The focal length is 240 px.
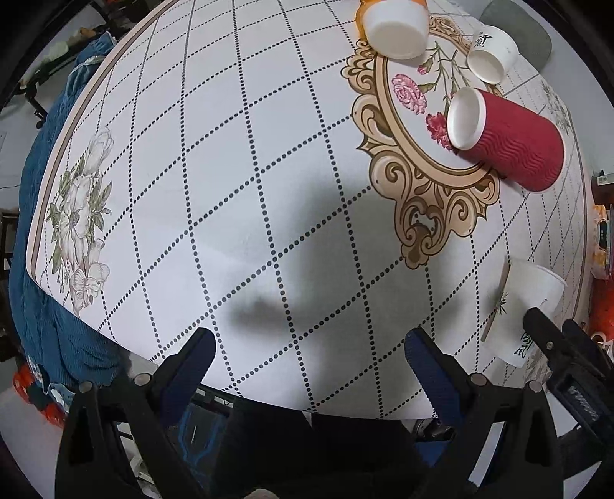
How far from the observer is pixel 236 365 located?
0.17 meters

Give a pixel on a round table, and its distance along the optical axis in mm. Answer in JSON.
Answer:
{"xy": [238, 161], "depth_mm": 163}

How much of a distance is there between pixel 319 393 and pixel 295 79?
0.27 meters

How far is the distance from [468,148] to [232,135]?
0.20 m

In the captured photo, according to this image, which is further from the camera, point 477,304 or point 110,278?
point 477,304

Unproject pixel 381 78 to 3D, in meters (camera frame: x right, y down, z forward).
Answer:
(0.069, -0.175, 0.167)

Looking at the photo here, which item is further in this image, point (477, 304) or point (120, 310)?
point (477, 304)

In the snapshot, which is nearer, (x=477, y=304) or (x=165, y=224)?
(x=165, y=224)

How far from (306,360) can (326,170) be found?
0.479 ft

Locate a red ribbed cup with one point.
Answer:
(510,139)

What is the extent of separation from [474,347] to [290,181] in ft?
0.77

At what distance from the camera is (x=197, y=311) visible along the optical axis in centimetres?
16.4

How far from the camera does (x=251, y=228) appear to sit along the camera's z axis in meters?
0.17

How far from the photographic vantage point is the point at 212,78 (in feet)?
0.51

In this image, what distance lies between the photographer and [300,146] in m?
0.17

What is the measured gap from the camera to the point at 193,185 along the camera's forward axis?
0.16 meters

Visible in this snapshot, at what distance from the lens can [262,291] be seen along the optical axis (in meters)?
0.17

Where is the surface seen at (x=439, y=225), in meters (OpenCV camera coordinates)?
(0.110, -0.031, 0.176)

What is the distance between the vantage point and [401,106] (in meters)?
0.17
